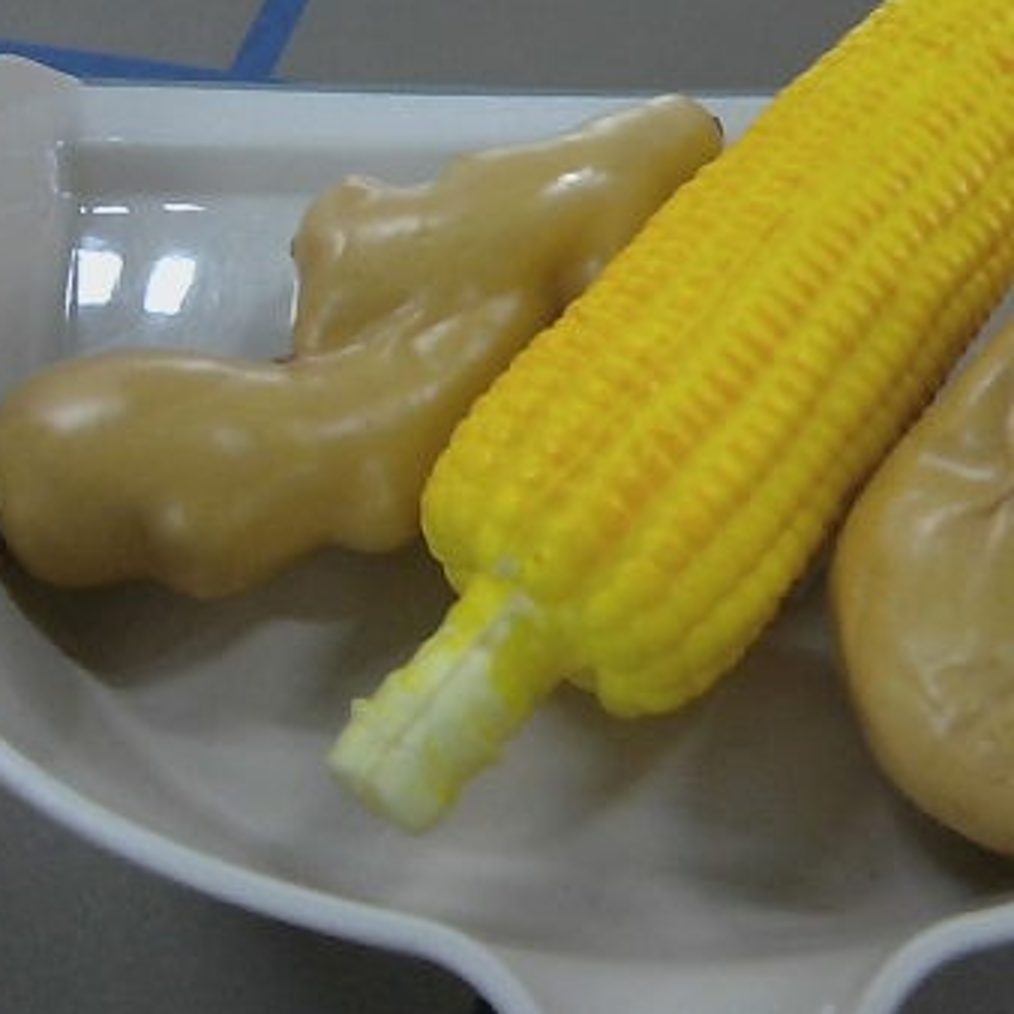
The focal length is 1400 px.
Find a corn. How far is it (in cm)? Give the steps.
Position in the image: (664, 457)
Edges: (627, 249), (880, 452)
Span in pixels = sqrt((880 - 627)**2 + (452 - 249)**2) = 324 px
True span ~ 4.8 cm
Depth = focal length * true span / span in pixels = 1400 * 4.8 / 324 = 20.7 cm
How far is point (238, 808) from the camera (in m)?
0.207
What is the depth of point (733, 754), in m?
0.212
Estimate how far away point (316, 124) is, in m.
0.272
